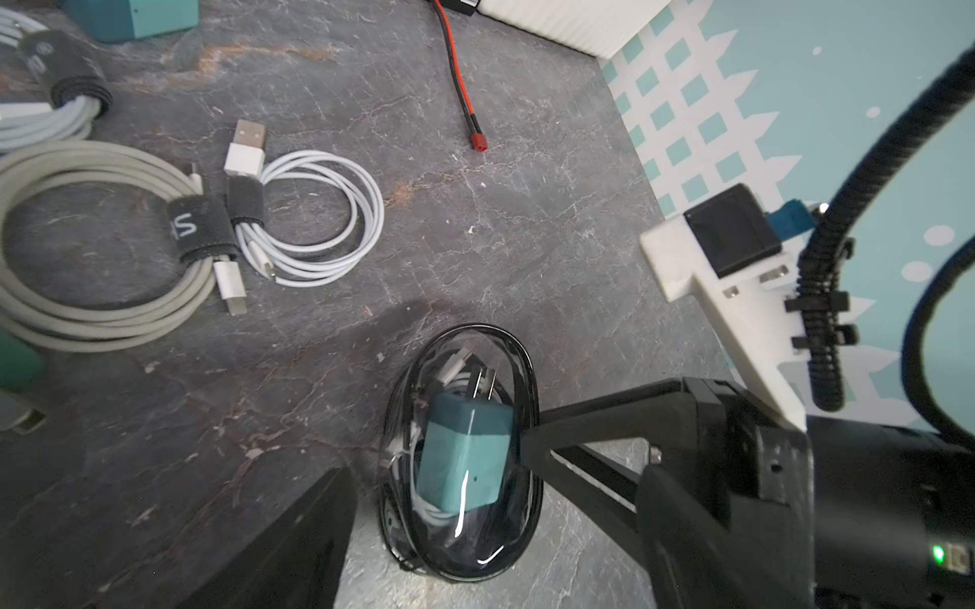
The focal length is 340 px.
(1) In the approach direction, what's the distance between the fingertips and the teal charger seen at <468, 426>?
a: 0.07 meters b: 0.04 meters
Solution: b
(2) Estimate the left/right move needed to align the gripper with the teal charger seen at <468, 426>. No need to be exact.
Solution: 0.01 meters to the left
